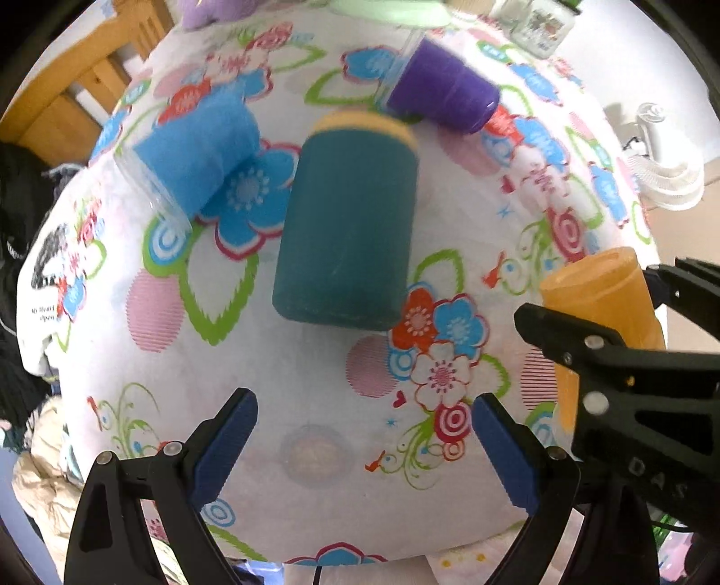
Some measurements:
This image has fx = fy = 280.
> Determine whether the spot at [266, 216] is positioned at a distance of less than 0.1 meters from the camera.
no
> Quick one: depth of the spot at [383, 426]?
Maybe 0.161 meters.
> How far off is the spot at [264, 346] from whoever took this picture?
Estimated at 0.159 meters.
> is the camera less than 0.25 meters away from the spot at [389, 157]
yes
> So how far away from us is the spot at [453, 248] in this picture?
Roughly 0.175 meters from the viewpoint.
